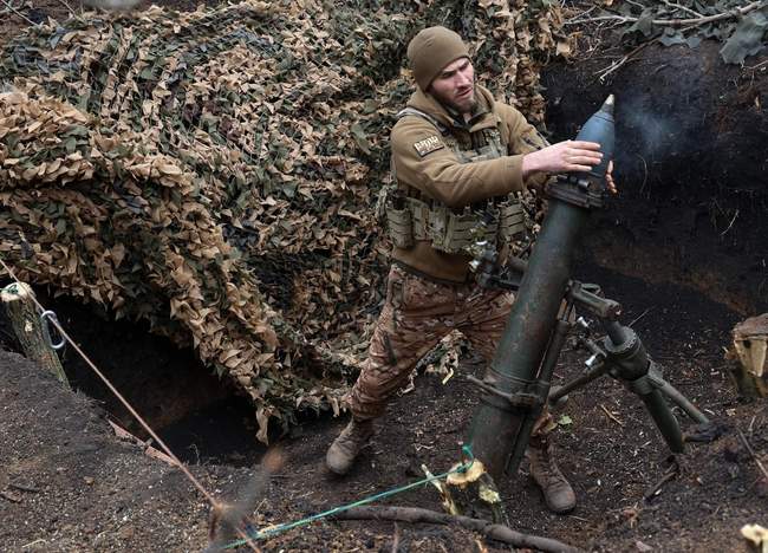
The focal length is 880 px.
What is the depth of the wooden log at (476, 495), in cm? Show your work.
Endpoints: (466, 459), (498, 523)
Actual size ≈ 24.4 cm
Size in pixels = √((498 − 466)² + (523 − 459)²) = 72 px
Depth = focal length × actual size / size in pixels = 880 × 24.4 / 72 = 298.2 cm
